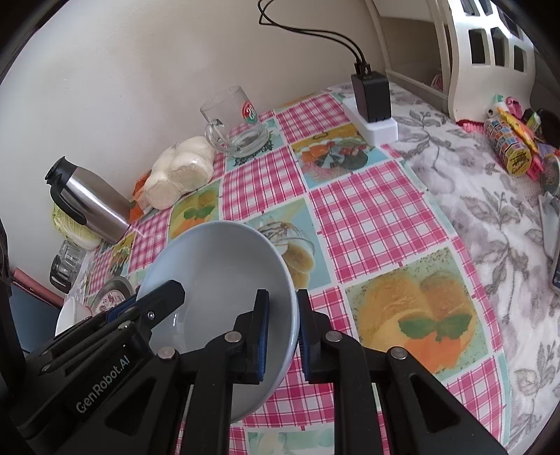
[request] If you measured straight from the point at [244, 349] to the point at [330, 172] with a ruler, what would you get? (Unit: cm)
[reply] 24.3cm
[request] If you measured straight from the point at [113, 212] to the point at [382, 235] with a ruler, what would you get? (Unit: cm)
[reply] 56.1cm
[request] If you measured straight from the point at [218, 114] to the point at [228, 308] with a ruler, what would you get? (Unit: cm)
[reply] 29.5cm
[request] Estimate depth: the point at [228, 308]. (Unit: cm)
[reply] 13.4cm
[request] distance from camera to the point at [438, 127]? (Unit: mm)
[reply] 230mm
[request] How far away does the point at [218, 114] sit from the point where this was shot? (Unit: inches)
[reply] 11.3in
